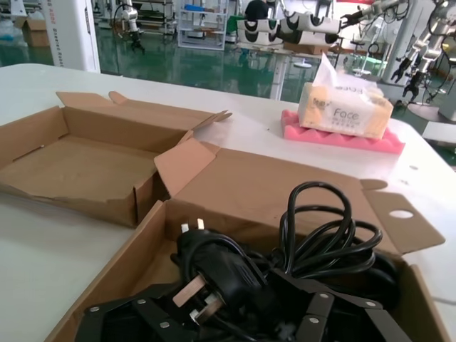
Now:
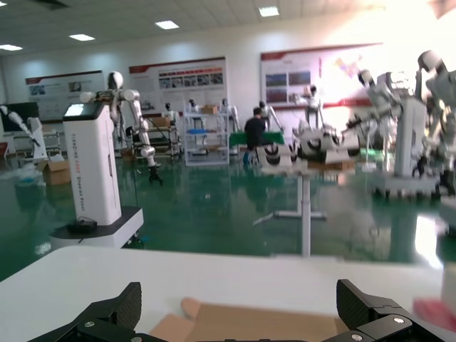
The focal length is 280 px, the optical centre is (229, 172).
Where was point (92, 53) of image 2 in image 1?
out of view
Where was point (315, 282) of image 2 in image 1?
[223, 102]
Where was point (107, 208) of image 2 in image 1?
[85, 66]
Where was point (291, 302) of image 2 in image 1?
[196, 107]
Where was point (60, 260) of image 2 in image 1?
[22, 69]
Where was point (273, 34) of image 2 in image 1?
out of view
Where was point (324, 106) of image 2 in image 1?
[338, 0]
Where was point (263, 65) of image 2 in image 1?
out of view
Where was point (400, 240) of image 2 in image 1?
hidden
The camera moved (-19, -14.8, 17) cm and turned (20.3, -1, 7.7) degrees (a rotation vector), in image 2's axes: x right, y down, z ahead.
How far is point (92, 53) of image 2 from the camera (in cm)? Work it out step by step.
In image 1: out of view, so can't triangulate
Depth by eye ≈ 670.4 cm
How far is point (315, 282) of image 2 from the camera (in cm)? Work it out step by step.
In image 1: (223, 102)
Lens distortion: small
With the camera's turn undone = (223, 102) rotated by (-20.3, 1, -7.7) degrees = (226, 204)
Parallax in x = 226 - 315 = -89 px
Pixels from centre = 226 - 229 = -3 px
Depth = (focal length × move right - pixels from centre × move ahead) / parallax = (280 × (-19) - (-3) × 17) / (-89) = (-5320 - (-51)) / (-89) = -5269 / (-89) = 59.2 cm
